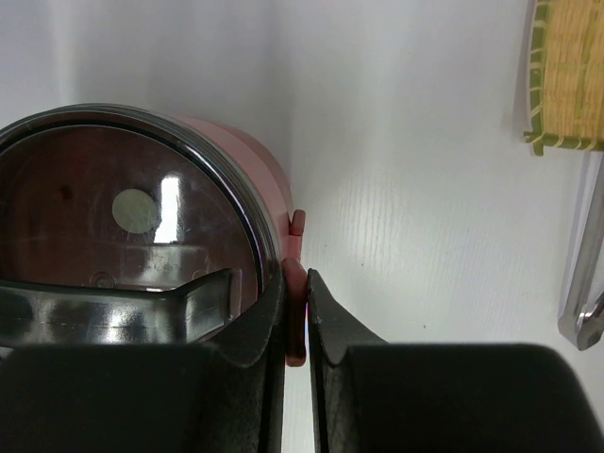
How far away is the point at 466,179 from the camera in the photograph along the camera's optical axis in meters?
0.32

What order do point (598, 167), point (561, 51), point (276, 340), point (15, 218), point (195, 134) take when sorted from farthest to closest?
1. point (598, 167)
2. point (561, 51)
3. point (15, 218)
4. point (195, 134)
5. point (276, 340)

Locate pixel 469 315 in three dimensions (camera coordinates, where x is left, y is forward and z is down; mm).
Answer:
(-160, 347, 83)

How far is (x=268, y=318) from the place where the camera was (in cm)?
9.5

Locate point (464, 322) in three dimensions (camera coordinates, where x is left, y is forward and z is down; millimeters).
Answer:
(-156, 348, 90)

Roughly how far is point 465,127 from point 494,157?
0.04m

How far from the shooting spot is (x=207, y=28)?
0.29m

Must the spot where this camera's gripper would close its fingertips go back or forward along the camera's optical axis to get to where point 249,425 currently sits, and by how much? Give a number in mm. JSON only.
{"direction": "back", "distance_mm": 94}

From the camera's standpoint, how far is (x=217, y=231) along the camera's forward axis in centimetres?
16.6

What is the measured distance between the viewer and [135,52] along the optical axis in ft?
0.98

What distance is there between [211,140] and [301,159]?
0.17 meters

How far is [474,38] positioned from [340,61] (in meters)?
0.11

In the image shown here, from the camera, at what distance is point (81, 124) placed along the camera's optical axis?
14.7 centimetres

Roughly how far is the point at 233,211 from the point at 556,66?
28.7cm

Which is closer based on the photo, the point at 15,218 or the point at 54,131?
the point at 54,131

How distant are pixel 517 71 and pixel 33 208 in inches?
13.59

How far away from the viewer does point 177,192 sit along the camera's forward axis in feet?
0.54

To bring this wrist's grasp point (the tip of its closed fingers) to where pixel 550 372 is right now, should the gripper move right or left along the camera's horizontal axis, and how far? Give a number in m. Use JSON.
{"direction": "right", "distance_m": 0.024}

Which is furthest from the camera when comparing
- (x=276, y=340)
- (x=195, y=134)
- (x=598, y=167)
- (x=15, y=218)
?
(x=598, y=167)

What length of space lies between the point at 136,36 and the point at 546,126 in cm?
33.5

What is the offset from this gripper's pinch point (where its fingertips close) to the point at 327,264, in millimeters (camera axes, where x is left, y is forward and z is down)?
(-27, 190, 13)

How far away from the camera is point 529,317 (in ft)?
1.13

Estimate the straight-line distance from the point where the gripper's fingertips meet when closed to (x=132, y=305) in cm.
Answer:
6.9

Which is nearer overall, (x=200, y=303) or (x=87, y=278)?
(x=200, y=303)

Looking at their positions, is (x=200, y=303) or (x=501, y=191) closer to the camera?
(x=200, y=303)

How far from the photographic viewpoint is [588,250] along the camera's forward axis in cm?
32.7

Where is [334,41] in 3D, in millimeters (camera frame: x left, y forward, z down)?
(-27, 294, -148)
